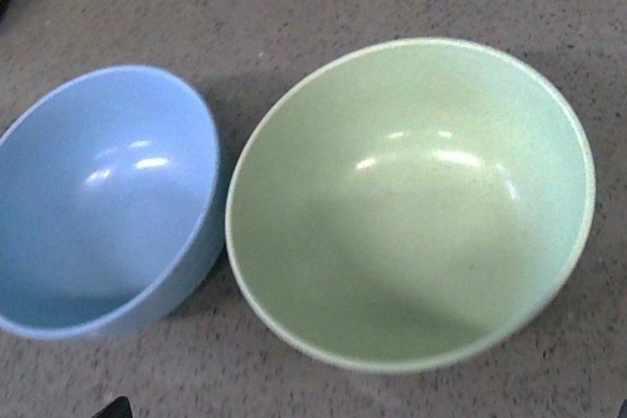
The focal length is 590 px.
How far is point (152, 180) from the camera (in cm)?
31.3
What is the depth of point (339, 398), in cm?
25.2
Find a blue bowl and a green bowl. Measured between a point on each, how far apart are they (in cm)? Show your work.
Blue bowl: at (94, 220), depth: about 31.2 cm
Green bowl: at (411, 197), depth: about 26.9 cm
Offset in the image plane: about 16.2 cm
Depth offset = 31.2 - 26.9 = 4.3 cm
Distance = sqrt(offset in the image plane^2 + depth offset^2) = sqrt(16.2^2 + 4.3^2) = 16.8 cm
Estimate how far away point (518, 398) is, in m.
0.23
